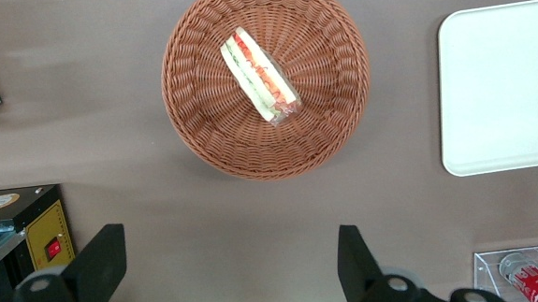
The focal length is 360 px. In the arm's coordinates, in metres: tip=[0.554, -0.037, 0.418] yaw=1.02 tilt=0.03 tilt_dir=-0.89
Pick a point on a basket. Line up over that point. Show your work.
Basket: at (293, 20)
Going straight down, the gripper lands at: (255, 95)
Gap right in the picture ≈ 0.057 m
Gap up in the picture ≈ 0.114 m
Picture right, in the arm's axes = (cos(yaw), sin(yaw)) = (cos(1.02), sin(1.02)) = (0.523, 0.852)
Picture up, in the arm's axes = (-sin(yaw), cos(yaw)) = (-0.852, 0.523)
Move = gap right * picture right + gap up * picture up = 0.057 * (0.523, 0.852) + 0.114 * (-0.852, 0.523) = (-0.067, 0.108) m
Target = tip + move = (0.554, -0.037) + (-0.067, 0.108) = (0.487, 0.071) m
Length of the move = sqrt((-0.067)^2 + 0.108^2) = 0.127 m
Lined up already (within 0.02 m)? 0.127 >= 0.02, so no
